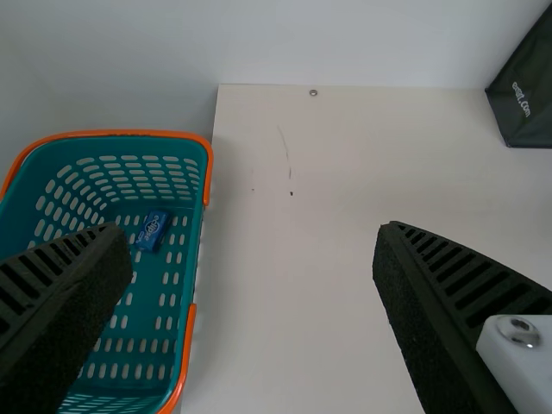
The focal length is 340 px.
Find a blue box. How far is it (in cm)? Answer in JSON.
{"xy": [150, 235], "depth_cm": 60.0}
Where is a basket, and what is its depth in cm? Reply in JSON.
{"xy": [73, 181], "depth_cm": 54.0}
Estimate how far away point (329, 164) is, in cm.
53.4
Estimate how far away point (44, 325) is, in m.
0.071
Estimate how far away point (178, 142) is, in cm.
50.5
